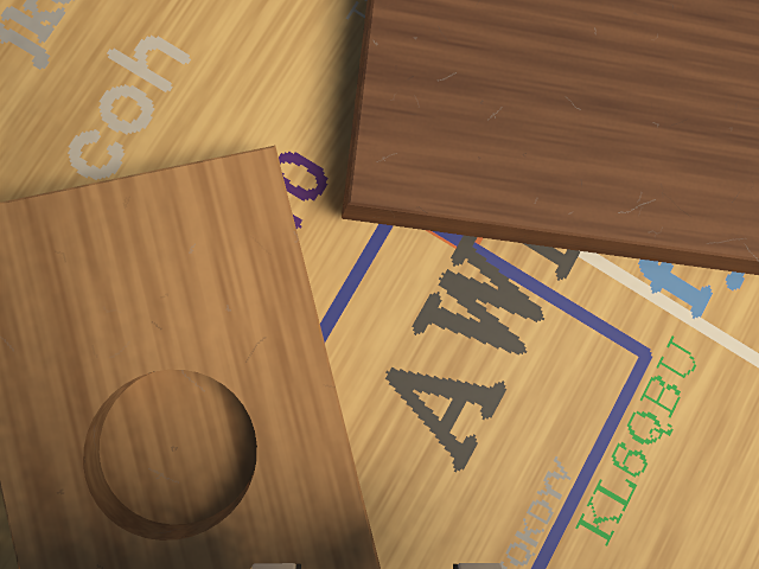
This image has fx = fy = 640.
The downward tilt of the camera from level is 81°.
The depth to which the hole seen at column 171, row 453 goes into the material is 0.010 m.
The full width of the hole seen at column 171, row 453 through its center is 0.031 m.
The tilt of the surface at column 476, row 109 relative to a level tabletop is 0°.
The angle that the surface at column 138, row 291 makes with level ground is 0°.
